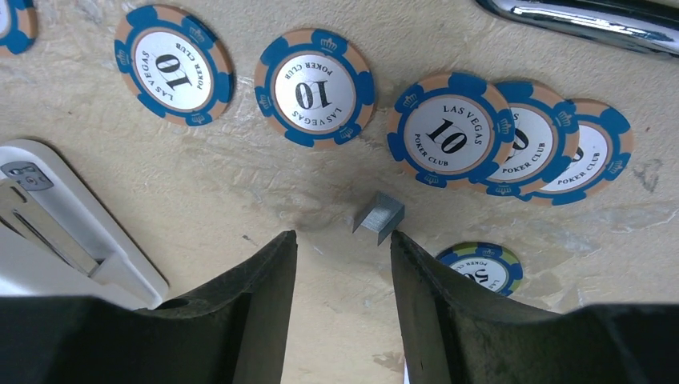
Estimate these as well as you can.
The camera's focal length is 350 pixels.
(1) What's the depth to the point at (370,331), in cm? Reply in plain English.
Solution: The distance from the camera to the point at (370,331) is 20.0 cm.
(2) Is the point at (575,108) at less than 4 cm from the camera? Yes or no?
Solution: no
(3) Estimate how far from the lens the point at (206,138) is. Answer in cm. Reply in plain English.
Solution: The camera is separated from the point at (206,138) by 13.3 cm.
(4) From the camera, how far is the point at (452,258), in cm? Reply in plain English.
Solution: Looking through the camera, the point at (452,258) is about 15.0 cm away.
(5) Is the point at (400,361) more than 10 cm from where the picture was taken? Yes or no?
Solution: yes
